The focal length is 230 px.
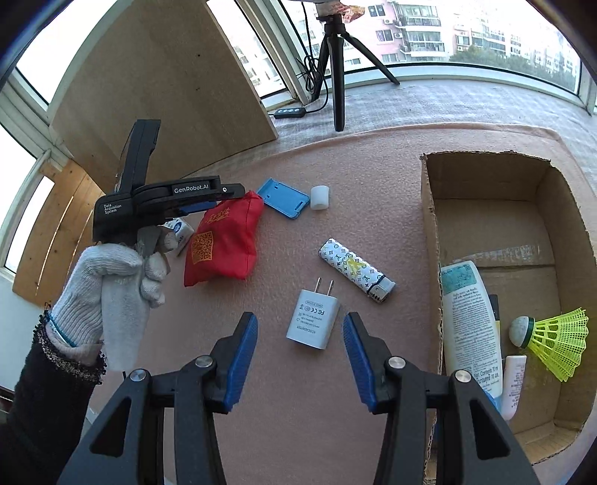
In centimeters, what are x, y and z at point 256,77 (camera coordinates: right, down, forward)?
(-9.4, -39.8, 38.1)

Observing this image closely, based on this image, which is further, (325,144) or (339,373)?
(325,144)

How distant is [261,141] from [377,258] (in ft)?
0.976

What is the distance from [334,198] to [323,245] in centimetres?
6.2

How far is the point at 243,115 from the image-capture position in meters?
0.328

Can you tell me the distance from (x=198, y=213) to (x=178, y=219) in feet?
0.126

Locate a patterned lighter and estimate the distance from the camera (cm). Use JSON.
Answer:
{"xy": [355, 271], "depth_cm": 20.9}

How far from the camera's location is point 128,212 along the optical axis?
150 millimetres

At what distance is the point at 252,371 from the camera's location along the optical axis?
21.6 cm

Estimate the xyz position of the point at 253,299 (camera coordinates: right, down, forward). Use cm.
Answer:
(-5.1, 4.4, 25.1)

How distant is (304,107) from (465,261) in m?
0.396

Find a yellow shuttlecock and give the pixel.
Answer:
(556,338)

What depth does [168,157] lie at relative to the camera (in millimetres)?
401

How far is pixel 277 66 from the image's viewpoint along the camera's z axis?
0.330m

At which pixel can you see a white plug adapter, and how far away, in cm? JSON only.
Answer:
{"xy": [313, 321], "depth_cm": 19.2}

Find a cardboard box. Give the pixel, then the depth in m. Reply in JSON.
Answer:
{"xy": [429, 209], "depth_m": 0.149}

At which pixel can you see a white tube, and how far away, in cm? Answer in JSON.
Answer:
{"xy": [470, 321], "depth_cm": 13.2}

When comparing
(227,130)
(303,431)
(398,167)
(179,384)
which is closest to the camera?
(179,384)

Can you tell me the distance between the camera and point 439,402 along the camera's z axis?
60mm

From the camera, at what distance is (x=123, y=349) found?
155 millimetres

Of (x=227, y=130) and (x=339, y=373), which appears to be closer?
(x=339, y=373)

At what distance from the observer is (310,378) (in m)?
0.193

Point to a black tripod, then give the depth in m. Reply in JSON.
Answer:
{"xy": [338, 67], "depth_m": 0.249}
